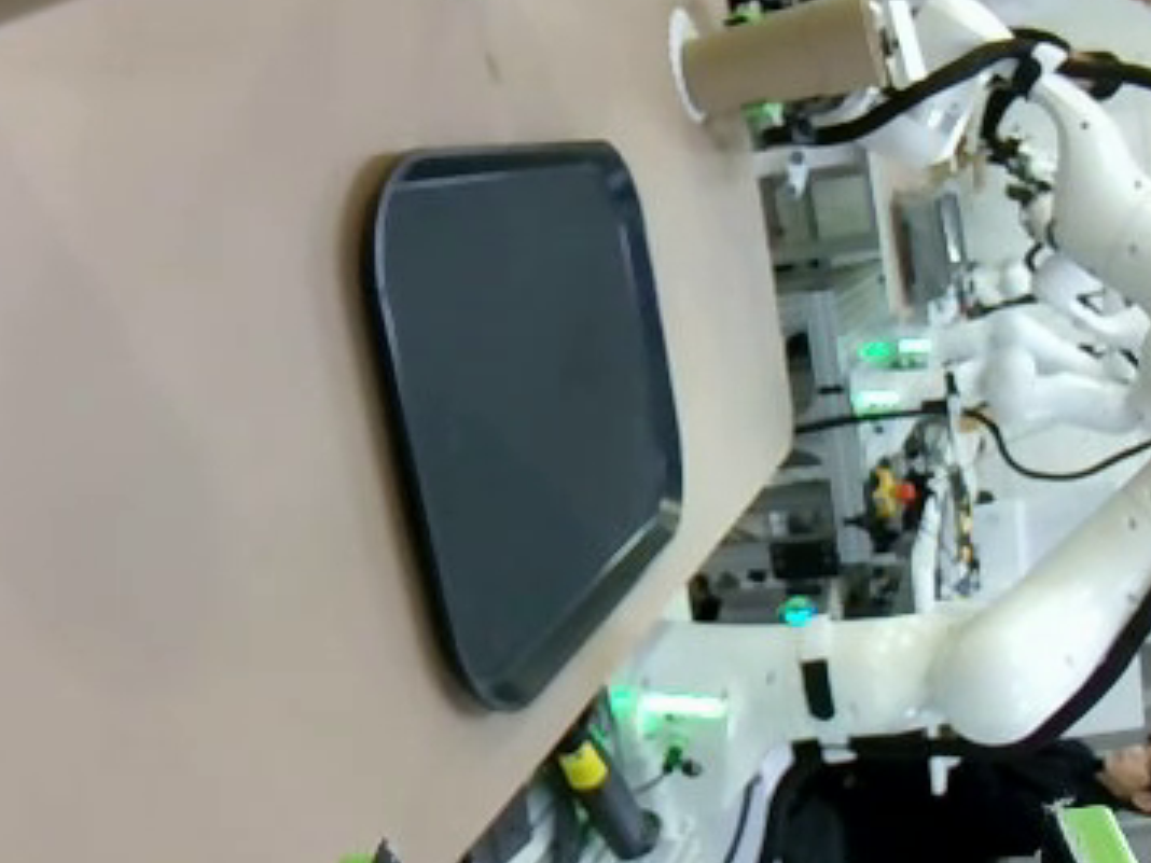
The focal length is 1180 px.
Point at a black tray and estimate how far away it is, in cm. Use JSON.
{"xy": [522, 357], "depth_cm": 61.4}
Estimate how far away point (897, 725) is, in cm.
103.2
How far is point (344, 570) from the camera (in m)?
0.448
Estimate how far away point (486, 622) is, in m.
0.550
